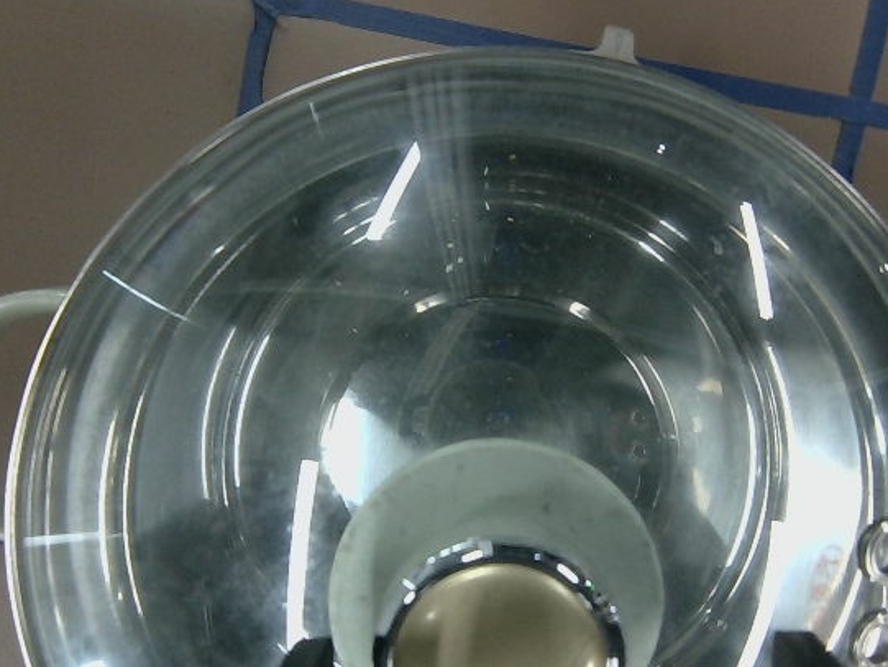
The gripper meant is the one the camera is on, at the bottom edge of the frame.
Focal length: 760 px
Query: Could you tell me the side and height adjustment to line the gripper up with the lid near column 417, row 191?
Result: The alignment correction needed for the lid in the gripper frame is 3.2 centimetres left and 10.4 centimetres up.
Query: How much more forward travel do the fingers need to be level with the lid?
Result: Along where the gripper points, the separation between its tips and the lid is 4.8 centimetres.
